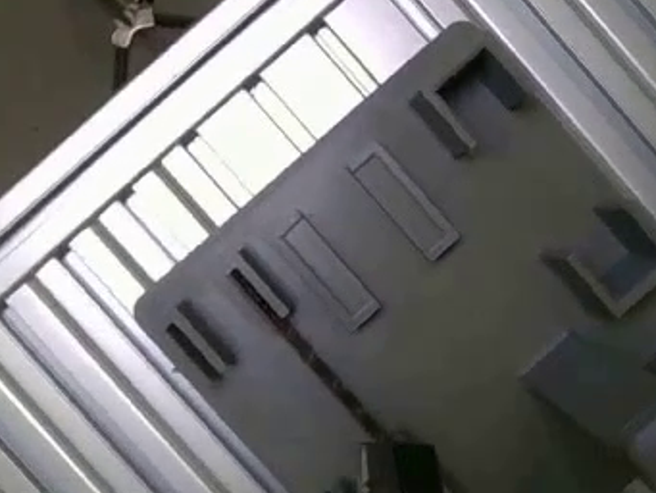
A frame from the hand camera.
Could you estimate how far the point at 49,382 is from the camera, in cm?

35.7 centimeters or so.

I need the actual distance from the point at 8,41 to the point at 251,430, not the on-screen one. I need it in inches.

My estimate is 37.8 inches.

